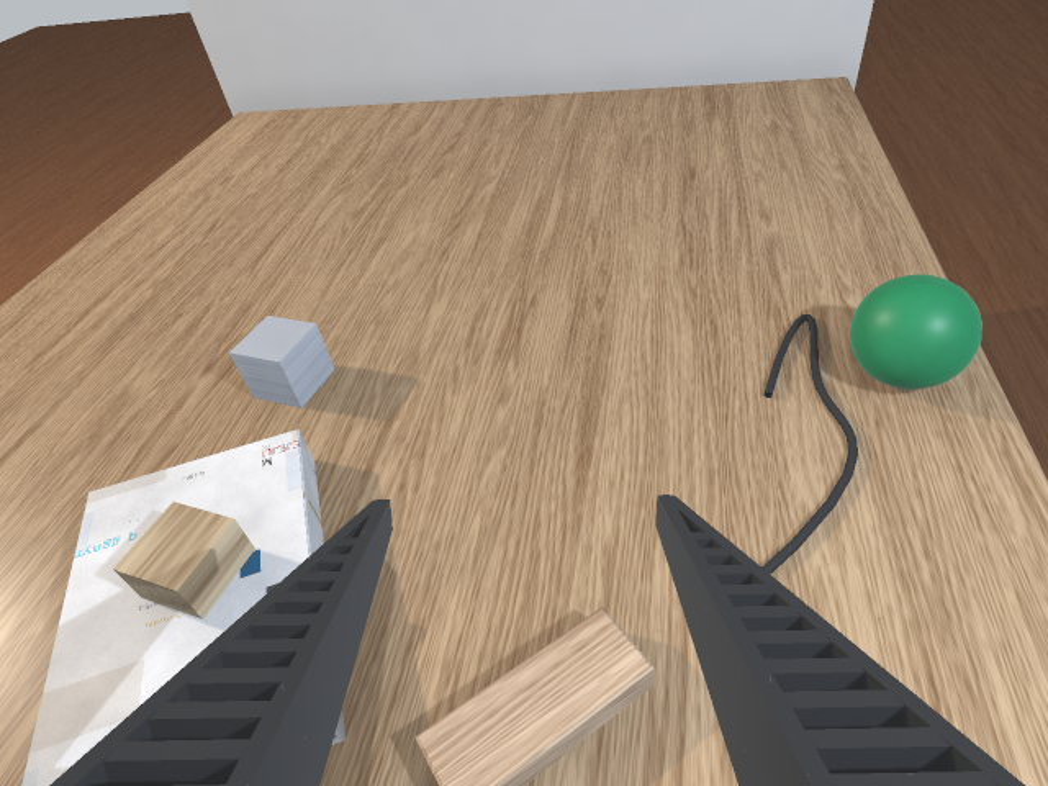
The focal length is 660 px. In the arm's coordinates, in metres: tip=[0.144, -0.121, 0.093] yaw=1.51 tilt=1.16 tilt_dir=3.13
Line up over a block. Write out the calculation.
Block: pixel (539, 708)
Spot straight below the gripper: (560, 699)
Gap right in the image ≈ -0.008 m
Gap up in the image ≈ -0.002 m
Image right, in the arm's axes = (cos(yaw), sin(yaw)) = (cos(1.51), sin(1.51)) = (0.061, 0.998)
Image up, in the arm's axes = (-sin(yaw), cos(yaw)) = (-0.998, 0.061)
Move = gap right × image right + gap up × image up = -0.008 × (0.061, 0.998) + (-0.002) × (-0.998, 0.061) = (0.002, -0.008) m
Target = tip + move = (0.144, -0.121) + (0.002, -0.008) = (0.146, -0.129) m
Length of the move = √(0.002² + (-0.008)²) = 0.008 m
Lined up to begin with (within 0.02 m)? 0.008 < 0.02, so yes
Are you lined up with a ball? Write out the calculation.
Ball: pixel (916, 331)
Spot straight below the gripper: (560, 699)
Gap right in the image ≈ 0.204 m
Gap up in the image ≈ 0.170 m
Image right, in the arm's axes = (cos(yaw), sin(yaw)) = (cos(1.51), sin(1.51)) = (0.061, 0.998)
Image up, in the arm's axes = (-sin(yaw), cos(yaw)) = (-0.998, 0.061)
Move = gap right × image right + gap up × image up = 0.204 × (0.061, 0.998) + 0.170 × (-0.998, 0.061) = (-0.157, 0.214) m
Target = tip + move = (0.144, -0.121) + (-0.157, 0.214) = (-0.013, 0.093) m
Length of the move = √((-0.157)² + 0.214²) = 0.265 m
Lined up (within 0.02 m)? 0.265 ≥ 0.02, so no
